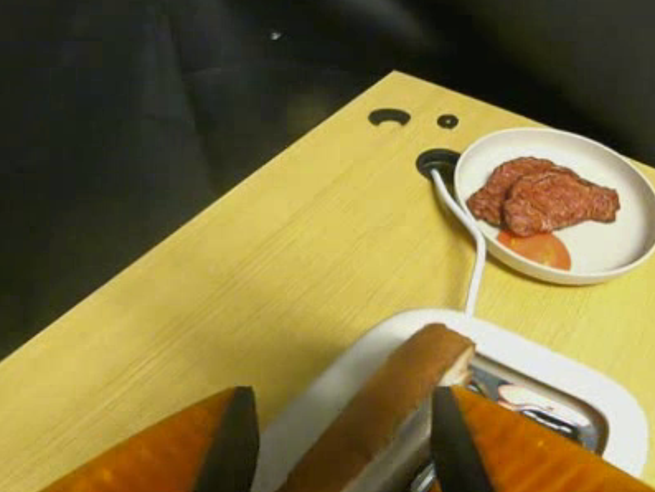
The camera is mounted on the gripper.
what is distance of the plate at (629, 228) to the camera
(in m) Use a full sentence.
The scene depth at the plate at (629, 228) is 0.440 meters.

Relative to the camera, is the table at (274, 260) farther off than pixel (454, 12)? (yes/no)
no

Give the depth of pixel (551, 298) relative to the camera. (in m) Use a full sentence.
From the lens, pixel (551, 298) is about 0.401 meters away.

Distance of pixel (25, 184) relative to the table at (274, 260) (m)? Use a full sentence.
Measured point to point, the table at (274, 260) and pixel (25, 184) are 0.493 meters apart.

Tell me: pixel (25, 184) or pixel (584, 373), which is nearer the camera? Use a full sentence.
Weighing pixel (25, 184) against pixel (584, 373) for camera distance, the nearer is pixel (584, 373).

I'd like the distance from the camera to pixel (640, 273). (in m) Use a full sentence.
Seen from the camera, pixel (640, 273) lies at a depth of 0.414 meters.

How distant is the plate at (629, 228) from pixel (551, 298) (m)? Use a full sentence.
The 3D distance between pixel (551, 298) and the plate at (629, 228) comes to 0.123 meters.

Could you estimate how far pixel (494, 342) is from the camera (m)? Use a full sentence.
The scene depth at pixel (494, 342) is 0.195 meters.

